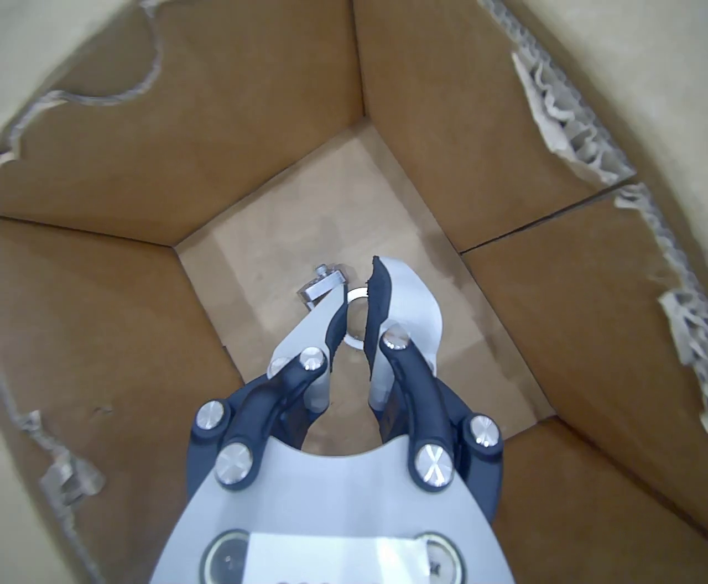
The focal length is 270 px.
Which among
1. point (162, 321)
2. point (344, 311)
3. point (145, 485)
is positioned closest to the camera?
point (344, 311)

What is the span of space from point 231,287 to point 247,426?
198 millimetres

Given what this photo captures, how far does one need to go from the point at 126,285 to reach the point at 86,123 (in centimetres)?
11.4

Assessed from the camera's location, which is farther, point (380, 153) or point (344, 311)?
point (380, 153)

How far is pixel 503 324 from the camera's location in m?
0.204

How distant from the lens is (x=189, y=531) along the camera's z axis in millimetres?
48

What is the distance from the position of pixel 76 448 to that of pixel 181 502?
66 millimetres

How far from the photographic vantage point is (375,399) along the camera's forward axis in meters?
0.094

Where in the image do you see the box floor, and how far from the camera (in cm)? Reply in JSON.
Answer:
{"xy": [266, 260], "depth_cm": 23.7}

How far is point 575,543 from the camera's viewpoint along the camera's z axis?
114 mm

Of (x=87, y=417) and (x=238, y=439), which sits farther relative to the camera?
(x=87, y=417)

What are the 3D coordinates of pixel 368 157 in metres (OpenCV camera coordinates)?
(0.020, -0.106, 0.225)

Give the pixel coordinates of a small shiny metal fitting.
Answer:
[322,287]

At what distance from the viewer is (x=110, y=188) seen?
0.154m

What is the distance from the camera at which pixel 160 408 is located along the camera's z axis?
166 millimetres

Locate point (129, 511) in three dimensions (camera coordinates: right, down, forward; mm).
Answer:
(-107, 115, 119)

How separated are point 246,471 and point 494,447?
0.060 m

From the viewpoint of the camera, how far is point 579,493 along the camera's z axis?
0.443 ft

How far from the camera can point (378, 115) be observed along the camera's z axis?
0.656 feet
